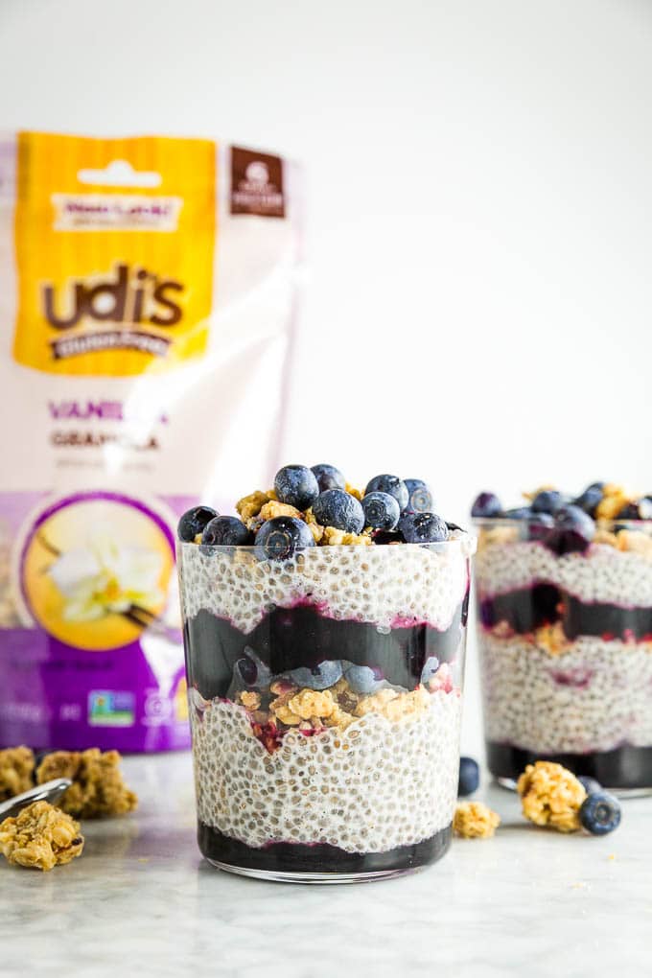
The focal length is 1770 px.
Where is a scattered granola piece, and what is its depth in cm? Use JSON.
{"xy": [89, 782], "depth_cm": 57.1}
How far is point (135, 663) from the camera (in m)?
0.678
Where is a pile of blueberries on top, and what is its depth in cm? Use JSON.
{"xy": [329, 509], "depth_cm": 48.4}
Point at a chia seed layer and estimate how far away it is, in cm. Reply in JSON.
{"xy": [329, 779], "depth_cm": 48.4}
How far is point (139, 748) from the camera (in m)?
0.676
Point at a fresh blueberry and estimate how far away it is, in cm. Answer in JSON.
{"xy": [283, 538], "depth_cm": 47.4}
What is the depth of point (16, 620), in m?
0.675
